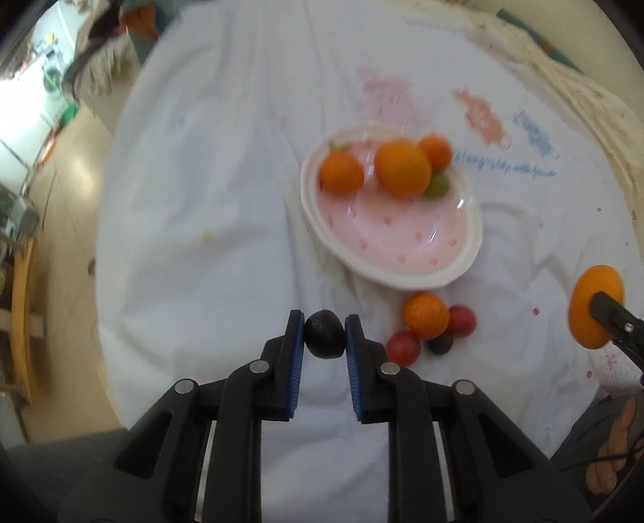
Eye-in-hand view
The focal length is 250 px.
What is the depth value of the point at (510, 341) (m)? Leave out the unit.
0.203

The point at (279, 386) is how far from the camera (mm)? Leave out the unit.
72

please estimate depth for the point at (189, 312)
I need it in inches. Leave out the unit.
7.0

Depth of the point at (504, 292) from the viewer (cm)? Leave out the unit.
22.3

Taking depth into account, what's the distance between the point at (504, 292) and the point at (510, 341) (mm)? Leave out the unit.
56

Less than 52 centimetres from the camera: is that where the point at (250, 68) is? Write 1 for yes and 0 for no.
1

